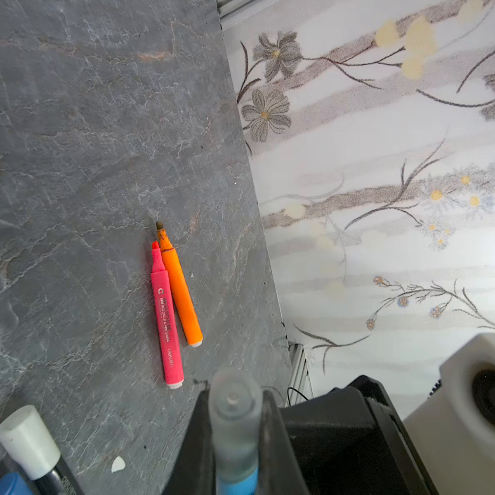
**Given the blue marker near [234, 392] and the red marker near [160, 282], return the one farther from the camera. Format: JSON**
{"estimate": "red marker"}

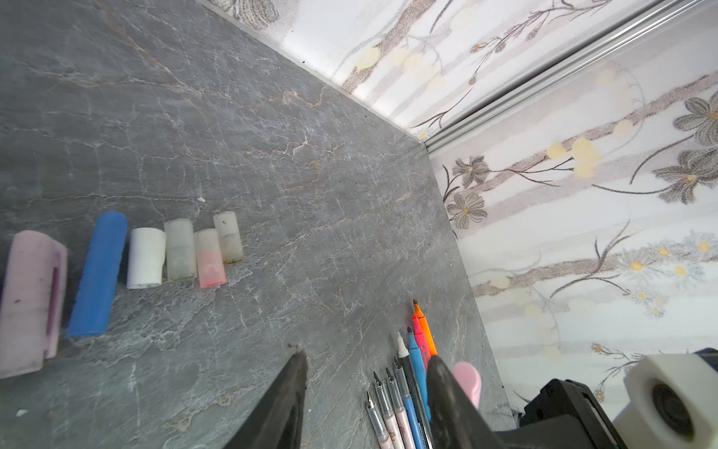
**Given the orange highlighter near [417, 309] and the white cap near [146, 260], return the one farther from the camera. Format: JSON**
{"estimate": "orange highlighter"}

